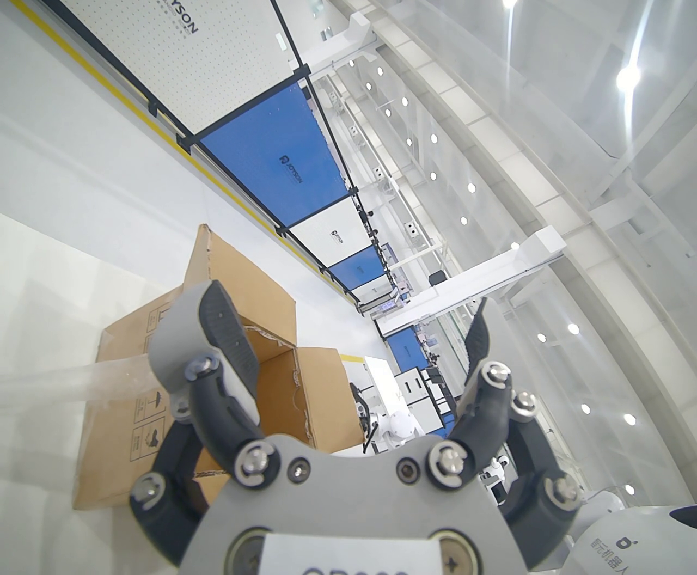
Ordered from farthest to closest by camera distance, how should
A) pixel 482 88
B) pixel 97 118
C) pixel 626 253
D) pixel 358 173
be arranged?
pixel 358 173, pixel 482 88, pixel 626 253, pixel 97 118

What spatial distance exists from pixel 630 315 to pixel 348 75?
987.6 cm

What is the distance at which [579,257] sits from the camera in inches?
191.33

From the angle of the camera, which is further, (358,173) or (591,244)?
(358,173)

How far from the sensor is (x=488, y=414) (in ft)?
0.23

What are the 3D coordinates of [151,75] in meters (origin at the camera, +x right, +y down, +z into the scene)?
(-1.335, -1.394, 1.577)

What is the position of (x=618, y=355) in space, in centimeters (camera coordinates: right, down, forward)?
(534.5, 137.0, 488.3)

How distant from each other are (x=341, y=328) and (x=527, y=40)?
20.970 feet

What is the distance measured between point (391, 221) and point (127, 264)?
726.5 cm

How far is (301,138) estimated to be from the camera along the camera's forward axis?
7.748ft

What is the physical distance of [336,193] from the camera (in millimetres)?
3093

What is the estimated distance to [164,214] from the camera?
1.46 m

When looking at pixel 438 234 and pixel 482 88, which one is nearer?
pixel 482 88

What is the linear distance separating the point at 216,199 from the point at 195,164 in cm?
30.3

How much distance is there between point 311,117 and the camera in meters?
2.23

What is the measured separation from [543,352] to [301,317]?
6.70 m

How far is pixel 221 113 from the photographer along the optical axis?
1936 mm

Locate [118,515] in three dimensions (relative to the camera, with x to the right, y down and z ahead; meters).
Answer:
(-0.282, 0.271, 0.278)

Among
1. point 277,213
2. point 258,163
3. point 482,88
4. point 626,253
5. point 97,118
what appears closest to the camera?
point 97,118

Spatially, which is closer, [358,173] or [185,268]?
[185,268]

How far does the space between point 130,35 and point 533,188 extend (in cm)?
643.0

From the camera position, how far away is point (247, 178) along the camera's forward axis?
247.9 centimetres

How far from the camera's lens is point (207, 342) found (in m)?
0.08
